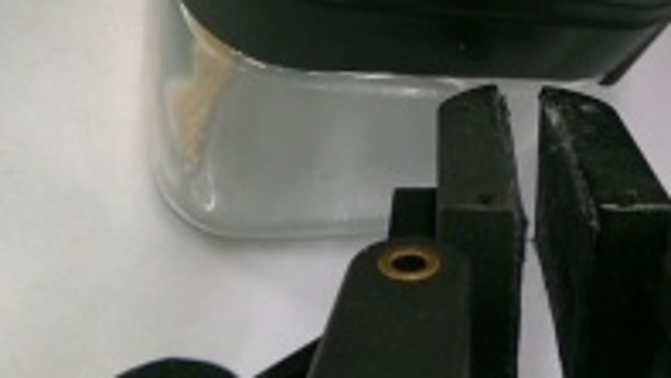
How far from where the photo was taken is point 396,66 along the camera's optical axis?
0.099 m

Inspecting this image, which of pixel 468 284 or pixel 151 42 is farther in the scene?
pixel 151 42

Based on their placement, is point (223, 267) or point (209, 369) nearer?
point (209, 369)

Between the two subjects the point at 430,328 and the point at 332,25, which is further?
the point at 332,25

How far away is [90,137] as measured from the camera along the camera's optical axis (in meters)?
0.161

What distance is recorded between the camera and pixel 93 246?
152 mm

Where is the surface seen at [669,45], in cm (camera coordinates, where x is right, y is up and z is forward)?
(10.3, 4.4, 21.4)

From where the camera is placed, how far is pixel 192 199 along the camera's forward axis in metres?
0.159

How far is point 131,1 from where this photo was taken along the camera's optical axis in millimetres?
176

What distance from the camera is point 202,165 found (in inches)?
6.22

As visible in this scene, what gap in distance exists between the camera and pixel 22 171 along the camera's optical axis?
6.10 inches

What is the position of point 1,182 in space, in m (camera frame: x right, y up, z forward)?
(-0.063, 0.002, 0.153)

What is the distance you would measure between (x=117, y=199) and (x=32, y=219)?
1.5 cm

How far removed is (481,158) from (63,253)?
95mm

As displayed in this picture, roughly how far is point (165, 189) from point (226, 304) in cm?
2.7

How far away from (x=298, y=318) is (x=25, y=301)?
5.0 cm

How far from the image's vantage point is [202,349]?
0.149 m
